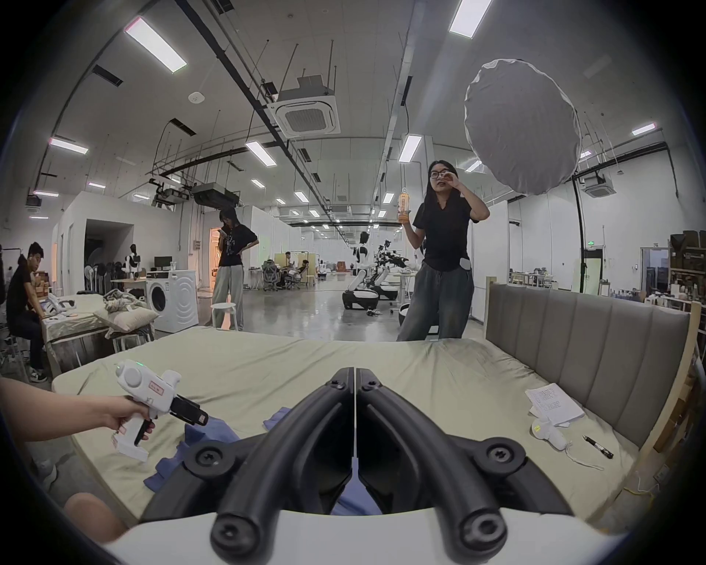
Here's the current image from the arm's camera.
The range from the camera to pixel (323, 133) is 10.3ft.
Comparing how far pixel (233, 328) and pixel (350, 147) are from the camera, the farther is pixel (350, 147).
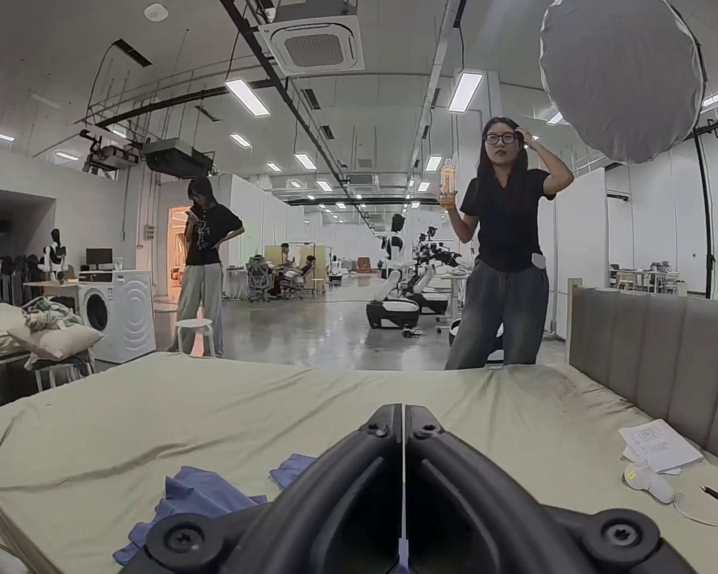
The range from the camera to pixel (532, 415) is 2.5ft.
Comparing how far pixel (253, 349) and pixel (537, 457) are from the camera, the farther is pixel (253, 349).
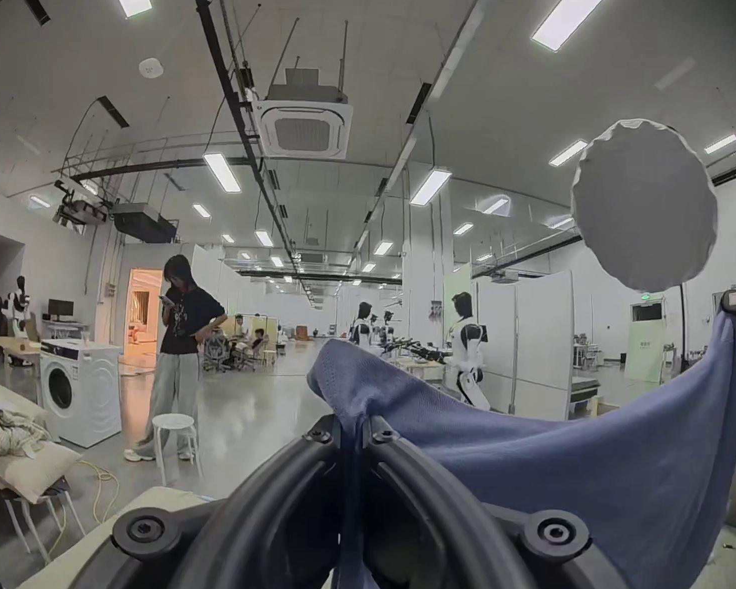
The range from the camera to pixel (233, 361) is 21.1ft.
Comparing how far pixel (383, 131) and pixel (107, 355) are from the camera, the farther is pixel (383, 131).
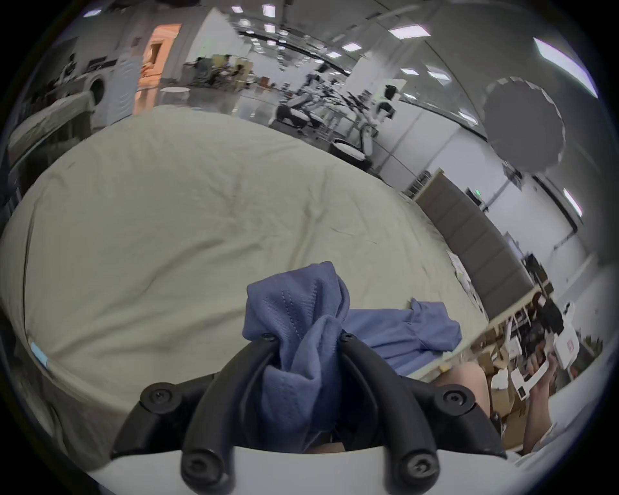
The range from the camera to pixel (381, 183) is 3.7ft.
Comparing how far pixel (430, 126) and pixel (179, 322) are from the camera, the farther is pixel (430, 126).
